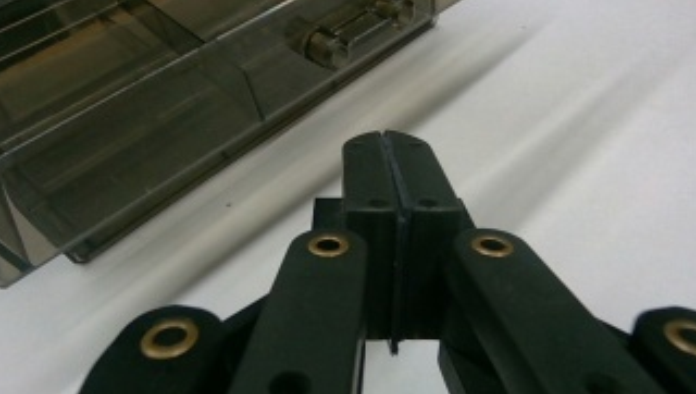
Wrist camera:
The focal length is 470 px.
| the point at (x=649, y=5) depth from viewpoint (centimeters) | 26.0 |
| the point at (x=557, y=234) range from camera (centimeters) | 17.3 |
| measured depth of the point at (x=657, y=133) (centimeters) | 19.5 |
| farther one between the point at (x=205, y=271) and the point at (x=249, y=38) | point at (x=205, y=271) |
